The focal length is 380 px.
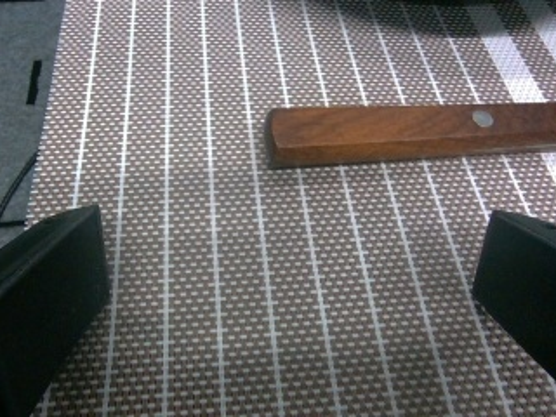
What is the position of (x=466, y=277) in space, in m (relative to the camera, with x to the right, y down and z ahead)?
(0.049, 0.018, 0.101)

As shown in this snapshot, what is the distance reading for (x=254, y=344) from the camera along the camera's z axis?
9.0 cm

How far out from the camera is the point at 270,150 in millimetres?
105

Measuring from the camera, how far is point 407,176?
0.371ft

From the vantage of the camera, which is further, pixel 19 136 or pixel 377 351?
pixel 19 136

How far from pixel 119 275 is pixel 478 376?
90mm

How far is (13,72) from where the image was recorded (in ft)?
2.890

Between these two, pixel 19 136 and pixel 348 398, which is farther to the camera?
pixel 19 136

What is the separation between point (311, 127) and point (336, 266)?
0.124 ft

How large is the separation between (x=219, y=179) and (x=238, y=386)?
5.4 cm

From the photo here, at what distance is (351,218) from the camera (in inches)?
4.17

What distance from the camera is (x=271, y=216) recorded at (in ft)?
0.342

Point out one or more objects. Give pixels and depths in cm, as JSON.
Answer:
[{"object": "striped mat", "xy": [235, 261], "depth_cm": 9.8}, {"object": "knife", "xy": [435, 132], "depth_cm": 10.7}]

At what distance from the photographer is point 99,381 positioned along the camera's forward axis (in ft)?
0.273

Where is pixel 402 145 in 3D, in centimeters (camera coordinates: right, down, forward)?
(3.4, -1.7, 10.6)

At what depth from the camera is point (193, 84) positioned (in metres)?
0.123

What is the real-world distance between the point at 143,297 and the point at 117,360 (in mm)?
15

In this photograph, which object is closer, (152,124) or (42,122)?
(152,124)
